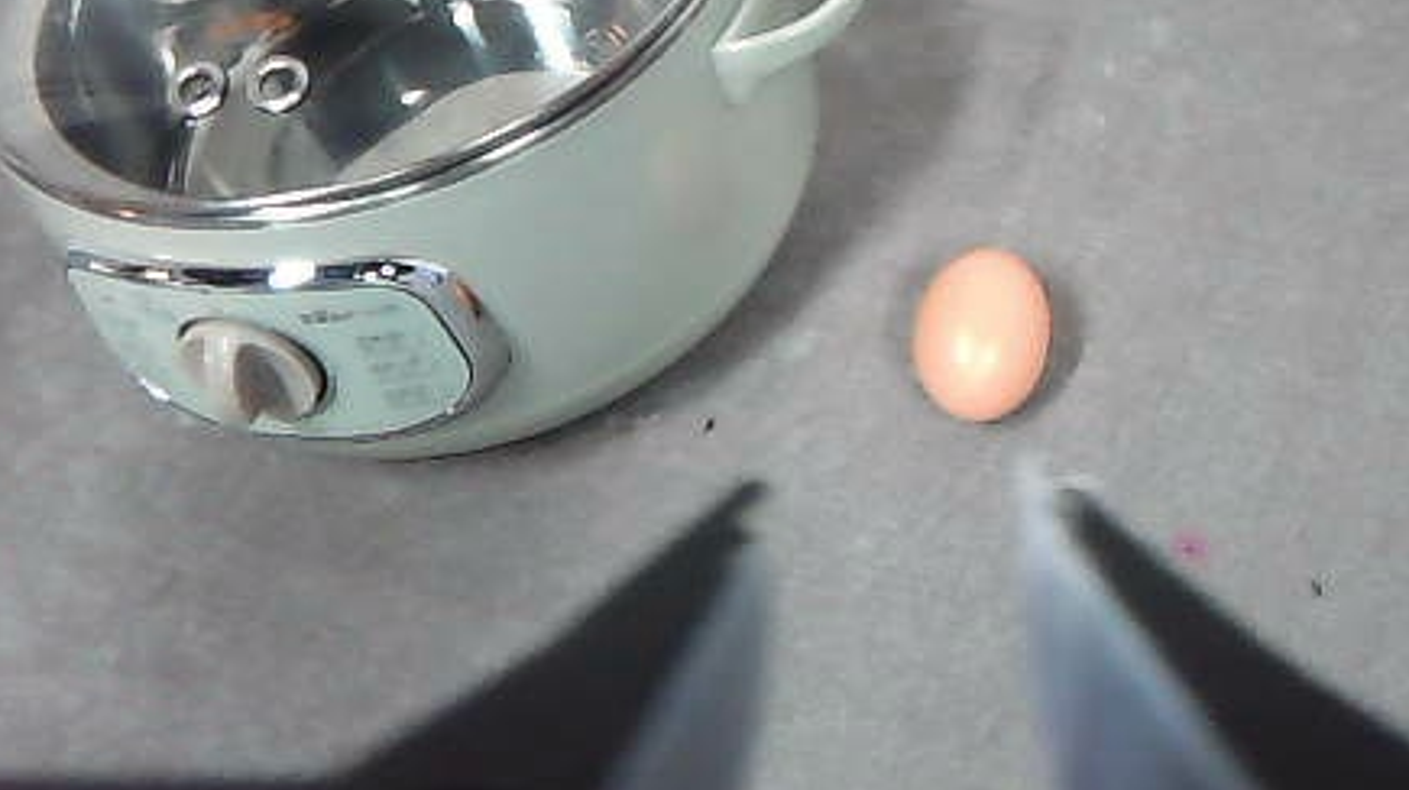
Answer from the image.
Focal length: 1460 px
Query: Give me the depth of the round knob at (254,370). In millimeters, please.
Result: 396 millimeters.
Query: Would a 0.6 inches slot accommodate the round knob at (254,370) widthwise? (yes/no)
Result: No.
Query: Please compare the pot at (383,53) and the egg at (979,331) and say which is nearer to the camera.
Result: The egg.
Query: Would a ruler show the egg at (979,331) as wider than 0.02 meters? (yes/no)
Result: Yes.
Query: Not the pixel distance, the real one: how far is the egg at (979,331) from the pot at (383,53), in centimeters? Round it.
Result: 25 centimeters.
